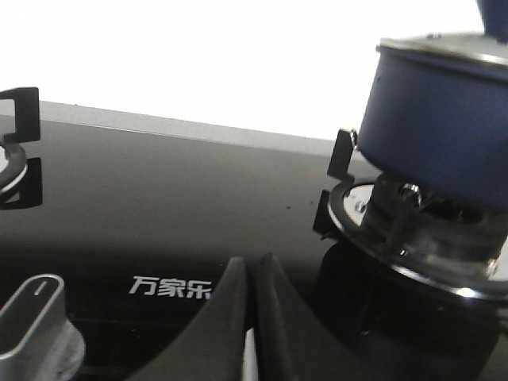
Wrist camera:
How much left-right adjustment before the fingers are lined up with the silver knob located at (28, 334) in centimetres? Return JSON. Positive means right.
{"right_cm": -7.5}
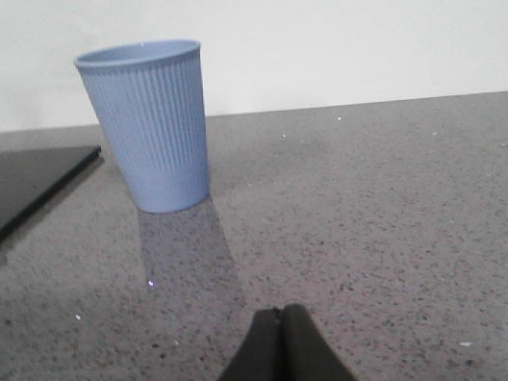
How much left-right adjustment before the fingers are lined up with the light blue ribbed cup located at (149, 123) in centimetres? Return JSON. Positive means right.
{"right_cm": -8.1}
